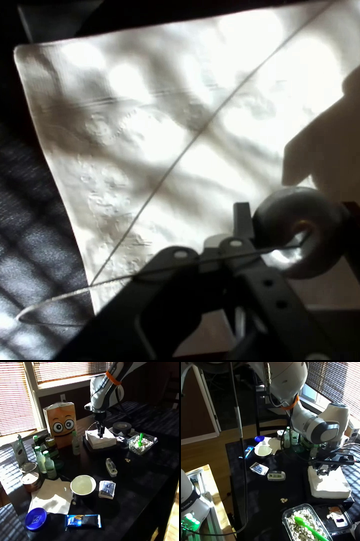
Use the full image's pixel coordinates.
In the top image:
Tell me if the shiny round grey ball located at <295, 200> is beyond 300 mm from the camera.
Nope
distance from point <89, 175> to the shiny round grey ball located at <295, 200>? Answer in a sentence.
Going straight from point <89, 175> to the shiny round grey ball located at <295, 200> covers 98 mm.
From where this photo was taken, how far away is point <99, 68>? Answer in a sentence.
Relative to the camera, point <99, 68> sits at a depth of 168 mm.
